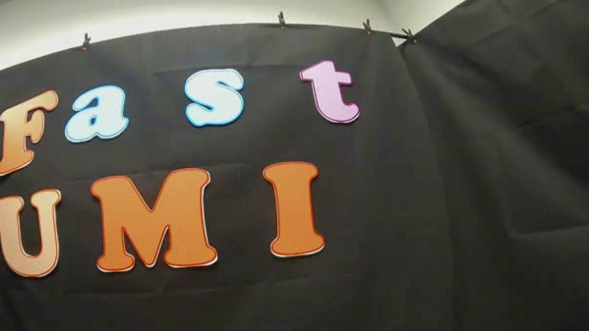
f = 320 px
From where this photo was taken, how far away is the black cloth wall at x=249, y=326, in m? 0.82 m
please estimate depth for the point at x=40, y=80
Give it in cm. 98 cm
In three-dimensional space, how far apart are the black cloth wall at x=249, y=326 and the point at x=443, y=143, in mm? 1019 mm
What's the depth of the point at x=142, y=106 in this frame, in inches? 39 in
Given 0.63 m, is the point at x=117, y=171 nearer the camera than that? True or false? false
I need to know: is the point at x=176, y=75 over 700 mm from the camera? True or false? true
